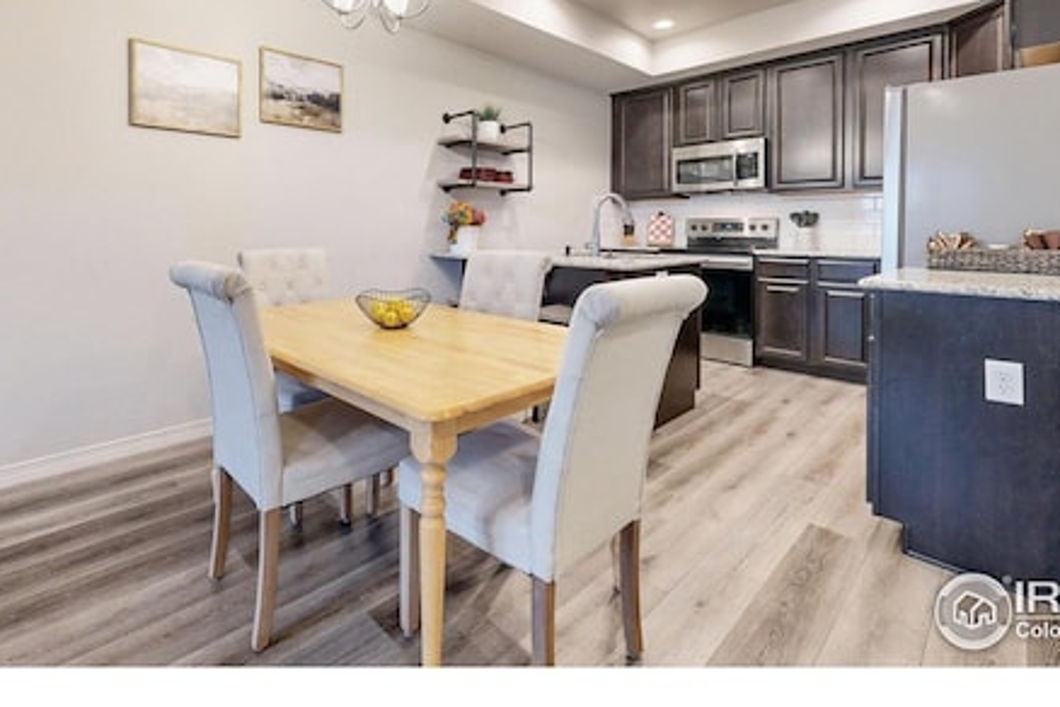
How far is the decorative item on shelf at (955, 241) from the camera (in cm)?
223.6
